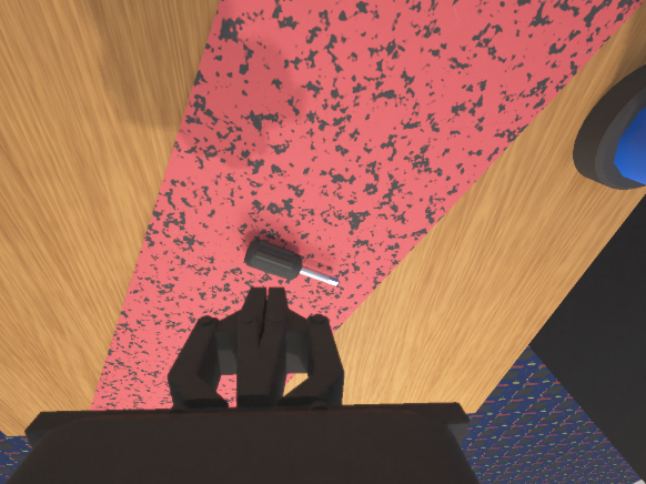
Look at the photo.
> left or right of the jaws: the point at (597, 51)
right
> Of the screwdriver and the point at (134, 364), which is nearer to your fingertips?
screwdriver
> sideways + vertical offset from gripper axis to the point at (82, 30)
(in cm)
10.9 to the left, then 12.9 up
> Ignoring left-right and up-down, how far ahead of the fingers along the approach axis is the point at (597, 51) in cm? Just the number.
10.4
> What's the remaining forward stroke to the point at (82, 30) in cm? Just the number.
9.2
